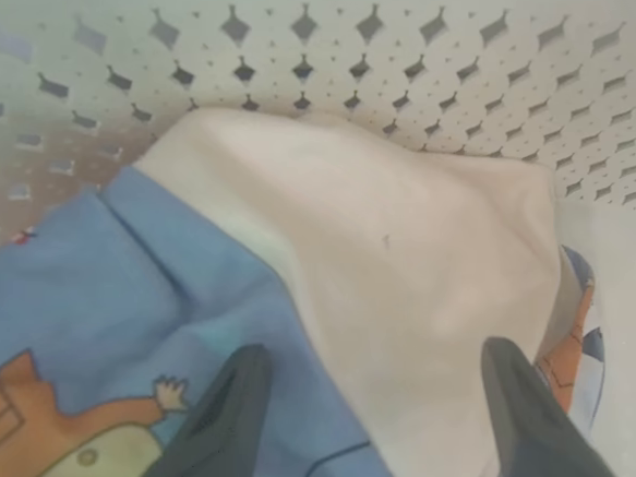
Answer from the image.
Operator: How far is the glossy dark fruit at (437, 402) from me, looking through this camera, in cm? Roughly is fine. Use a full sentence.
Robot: I can't see the glossy dark fruit here.
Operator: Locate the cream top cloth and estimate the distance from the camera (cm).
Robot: (393, 240), 14 cm
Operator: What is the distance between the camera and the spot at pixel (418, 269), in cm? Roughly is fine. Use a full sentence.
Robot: The spot at pixel (418, 269) lies at roughly 14 cm from the camera.
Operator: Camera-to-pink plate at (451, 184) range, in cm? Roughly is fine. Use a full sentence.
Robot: There isn't a pink plate in this view.
